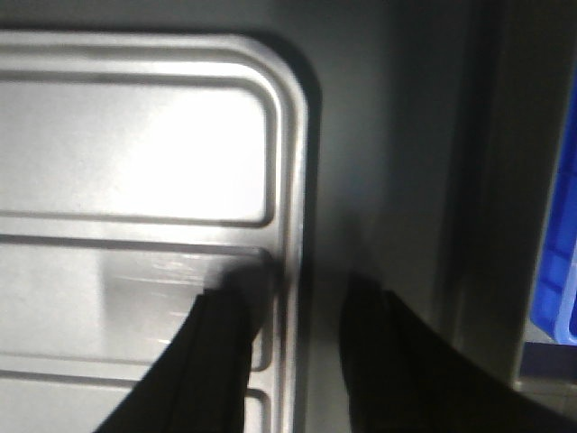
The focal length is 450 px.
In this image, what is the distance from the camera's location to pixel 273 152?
111 millimetres

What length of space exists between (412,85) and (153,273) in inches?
3.26

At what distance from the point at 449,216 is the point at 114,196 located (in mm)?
86

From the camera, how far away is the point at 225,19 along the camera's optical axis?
0.104 m

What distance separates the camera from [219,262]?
4.69 inches

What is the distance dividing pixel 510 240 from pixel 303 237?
50 millimetres

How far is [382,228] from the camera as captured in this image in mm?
115

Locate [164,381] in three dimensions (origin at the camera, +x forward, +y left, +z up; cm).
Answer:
(7.7, 2.1, -3.1)

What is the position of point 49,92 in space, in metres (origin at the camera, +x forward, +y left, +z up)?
(0.110, 0.058, 0.027)

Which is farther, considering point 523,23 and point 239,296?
point 239,296

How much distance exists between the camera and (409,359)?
82 millimetres

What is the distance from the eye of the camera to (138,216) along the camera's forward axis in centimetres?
11.7

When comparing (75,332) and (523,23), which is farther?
(75,332)

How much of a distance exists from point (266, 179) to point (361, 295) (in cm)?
3.8

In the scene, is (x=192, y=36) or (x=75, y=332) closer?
(x=192, y=36)

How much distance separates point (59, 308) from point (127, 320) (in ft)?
0.064

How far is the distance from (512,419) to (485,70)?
73mm

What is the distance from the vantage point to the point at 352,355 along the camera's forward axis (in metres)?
0.097

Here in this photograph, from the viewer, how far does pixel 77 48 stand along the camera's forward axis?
106mm

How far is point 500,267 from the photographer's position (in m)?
0.110

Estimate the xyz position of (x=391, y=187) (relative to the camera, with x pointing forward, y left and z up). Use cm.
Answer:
(11.2, -2.6, 0.4)
